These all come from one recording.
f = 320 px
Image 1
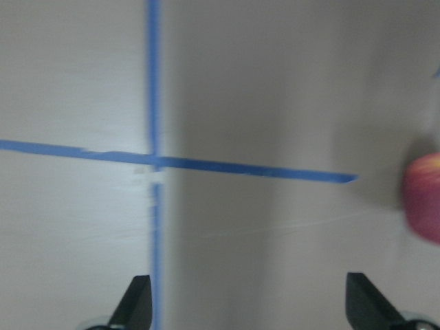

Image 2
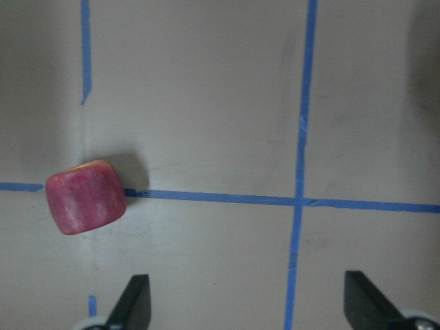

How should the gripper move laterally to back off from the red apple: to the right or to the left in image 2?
right
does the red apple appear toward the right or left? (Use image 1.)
right
